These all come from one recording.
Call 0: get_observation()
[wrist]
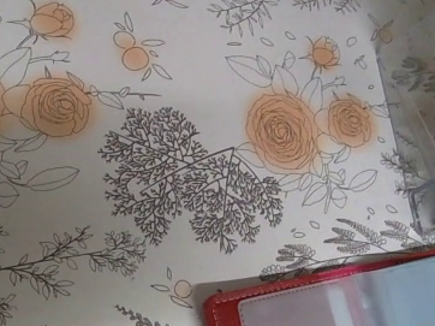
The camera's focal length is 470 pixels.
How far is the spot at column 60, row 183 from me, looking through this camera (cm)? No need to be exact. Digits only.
18
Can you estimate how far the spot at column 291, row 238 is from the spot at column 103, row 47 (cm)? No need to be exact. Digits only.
12
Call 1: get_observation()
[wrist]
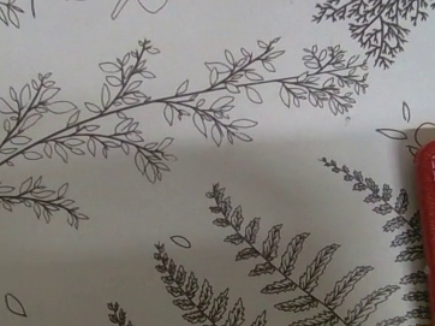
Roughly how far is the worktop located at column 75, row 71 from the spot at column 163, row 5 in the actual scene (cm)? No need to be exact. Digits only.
3
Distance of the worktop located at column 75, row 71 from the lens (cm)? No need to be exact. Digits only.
11
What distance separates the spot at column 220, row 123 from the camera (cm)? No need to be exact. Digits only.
12
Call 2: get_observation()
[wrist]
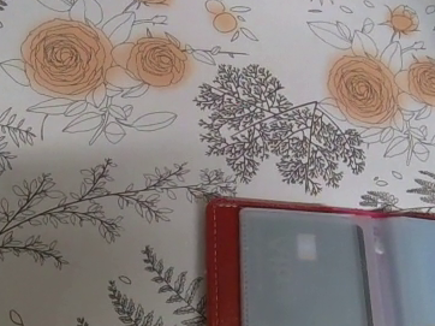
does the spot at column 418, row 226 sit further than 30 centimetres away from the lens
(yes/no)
No
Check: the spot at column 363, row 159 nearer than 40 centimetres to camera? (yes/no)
Yes
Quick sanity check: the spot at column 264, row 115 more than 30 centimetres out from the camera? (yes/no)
No
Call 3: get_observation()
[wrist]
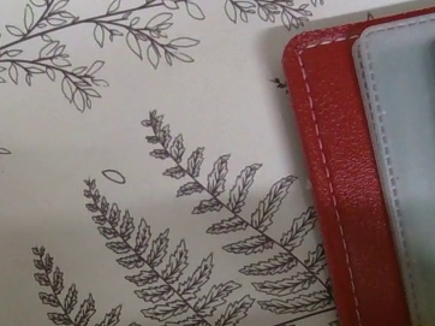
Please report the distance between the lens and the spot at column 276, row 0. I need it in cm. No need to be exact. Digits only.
11
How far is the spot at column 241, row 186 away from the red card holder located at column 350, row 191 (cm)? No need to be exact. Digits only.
2
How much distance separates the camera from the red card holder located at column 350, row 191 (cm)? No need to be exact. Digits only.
10
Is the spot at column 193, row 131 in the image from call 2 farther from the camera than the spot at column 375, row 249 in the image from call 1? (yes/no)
Yes
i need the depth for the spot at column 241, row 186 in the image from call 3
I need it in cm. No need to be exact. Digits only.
10
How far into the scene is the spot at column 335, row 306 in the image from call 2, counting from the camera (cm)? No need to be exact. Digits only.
20
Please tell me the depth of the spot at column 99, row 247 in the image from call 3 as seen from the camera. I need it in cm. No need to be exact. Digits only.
10
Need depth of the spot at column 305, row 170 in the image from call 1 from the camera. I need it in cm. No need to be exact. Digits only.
12
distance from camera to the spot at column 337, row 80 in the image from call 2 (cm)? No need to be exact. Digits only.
25
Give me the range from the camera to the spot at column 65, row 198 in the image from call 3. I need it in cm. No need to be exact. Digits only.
10
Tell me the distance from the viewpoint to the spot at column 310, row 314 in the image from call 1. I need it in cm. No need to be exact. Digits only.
12
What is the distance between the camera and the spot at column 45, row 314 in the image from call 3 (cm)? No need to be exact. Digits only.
9
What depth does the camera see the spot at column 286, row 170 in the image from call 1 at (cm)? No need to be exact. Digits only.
12
